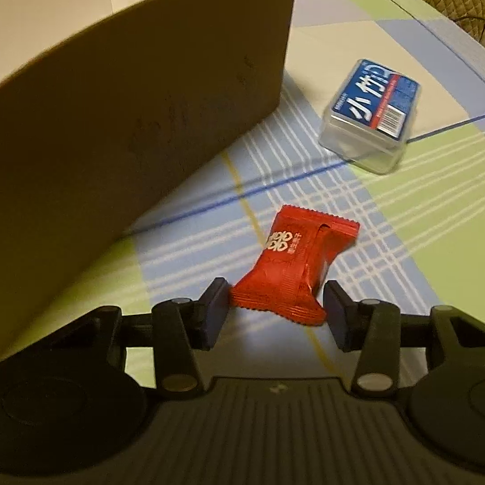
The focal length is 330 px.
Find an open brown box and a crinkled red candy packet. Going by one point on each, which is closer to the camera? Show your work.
Open brown box: pixel (106, 101), depth: about 11.3 cm
Crinkled red candy packet: pixel (297, 267), depth: about 15.2 cm
Comparison: 11.3 < 15.2
Answer: open brown box
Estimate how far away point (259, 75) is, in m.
0.193
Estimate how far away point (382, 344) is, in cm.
7.6
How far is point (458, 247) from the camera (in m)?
0.195
